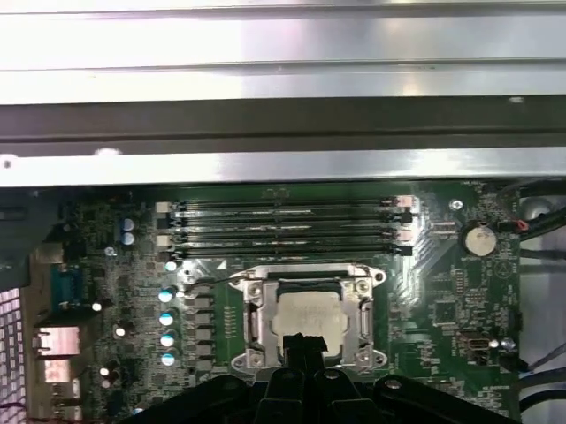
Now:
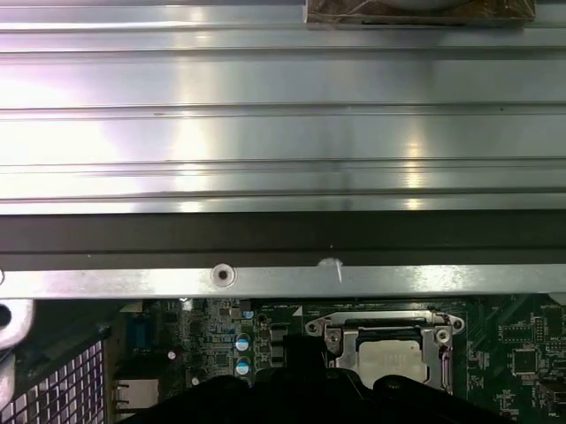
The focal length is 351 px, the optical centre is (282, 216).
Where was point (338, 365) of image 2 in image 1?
[260, 316]
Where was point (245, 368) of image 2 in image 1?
[169, 319]
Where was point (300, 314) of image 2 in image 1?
[224, 267]
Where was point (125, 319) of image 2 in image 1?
[49, 272]
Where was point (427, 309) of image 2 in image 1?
[349, 262]
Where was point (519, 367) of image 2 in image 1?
[440, 318]
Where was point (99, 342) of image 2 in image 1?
[16, 289]
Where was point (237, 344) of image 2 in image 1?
[160, 295]
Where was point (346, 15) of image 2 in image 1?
out of view
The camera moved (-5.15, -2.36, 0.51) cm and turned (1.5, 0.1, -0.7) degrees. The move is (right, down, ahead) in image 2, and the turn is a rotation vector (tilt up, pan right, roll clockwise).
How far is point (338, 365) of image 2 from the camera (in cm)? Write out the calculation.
In image 1: (260, 316)
Lens distortion: small
Without the rotation = (260, 316) rotated by (-1.5, -0.1, 0.7) degrees = (258, 326)
Disparity in x = 258 - 338 = -80 px
Pixels from centre = 258 - 282 = -24 px
Depth = (focal length · move right - pixels from centre · move ahead) / disparity = (351 · (-5.15) - (-24) · 0.51) / (-80) = (-1807.65 - (-12.24)) / (-80) = -1795.41 / (-80) = 22.4 cm
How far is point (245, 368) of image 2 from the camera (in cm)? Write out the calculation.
In image 1: (169, 319)
Lens distortion: small
Without the rotation = (169, 319) rotated by (-1.5, -0.1, 0.7) degrees = (166, 328)
Disparity in x = 166 - 245 = -79 px
Pixels from centre = 166 - 282 = -116 px
Depth = (focal length · move right - pixels from centre · move ahead) / disparity = (351 · (-5.15) - (-116) · 0.51) / (-79) = (-1807.65 - (-59.16)) / (-79) = -1748.49 / (-79) = 22.1 cm
